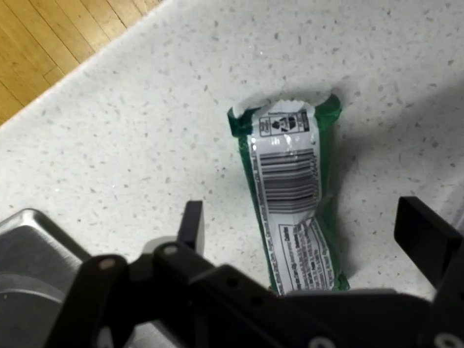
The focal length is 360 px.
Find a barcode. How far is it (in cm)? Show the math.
Location: (287, 167)
Opposite edges: (287, 151), (293, 213)
Size in the image = √((293 - 287)² + (213 - 151)²) = 62 px
Physical size ≈ 3.1 cm
Depth = focal length · physical size / size in the image = 360 · 3.1 / 62 = 18.0 cm
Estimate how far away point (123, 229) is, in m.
0.22
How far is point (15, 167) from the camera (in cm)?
20.1
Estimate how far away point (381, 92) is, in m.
0.17
